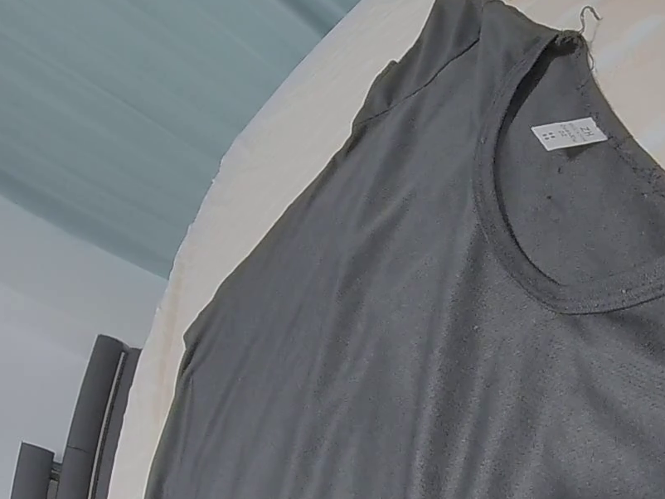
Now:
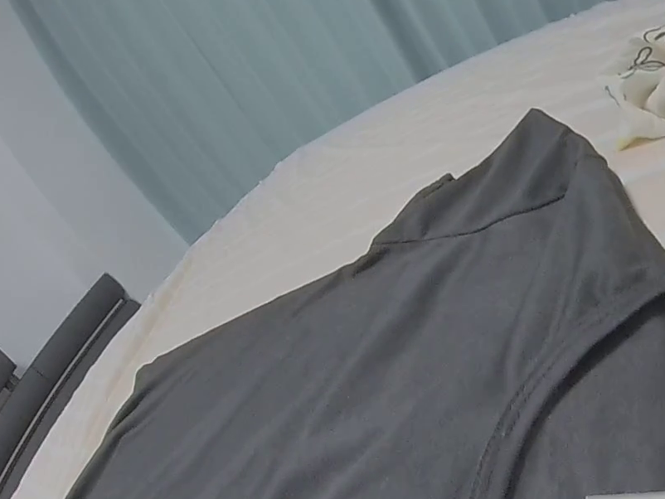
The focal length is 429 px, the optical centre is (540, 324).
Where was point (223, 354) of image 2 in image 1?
[259, 267]
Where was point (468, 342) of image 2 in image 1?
[446, 130]
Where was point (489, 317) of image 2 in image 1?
[454, 112]
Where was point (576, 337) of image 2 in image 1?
[509, 85]
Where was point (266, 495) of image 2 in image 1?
[337, 289]
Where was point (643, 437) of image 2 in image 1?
[561, 107]
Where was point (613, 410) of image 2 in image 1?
[541, 105]
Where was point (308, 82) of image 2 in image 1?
[223, 79]
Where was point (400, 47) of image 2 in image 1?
[297, 13]
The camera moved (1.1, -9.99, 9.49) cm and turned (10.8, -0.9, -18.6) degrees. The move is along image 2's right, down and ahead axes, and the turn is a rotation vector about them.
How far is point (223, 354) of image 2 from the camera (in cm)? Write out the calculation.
In image 1: (259, 267)
Lens distortion: too large to triangulate
Estimated depth ≈ 32.3 cm
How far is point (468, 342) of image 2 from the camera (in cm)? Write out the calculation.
In image 1: (446, 130)
Lens distortion: too large to triangulate
Estimated depth ≈ 20.0 cm
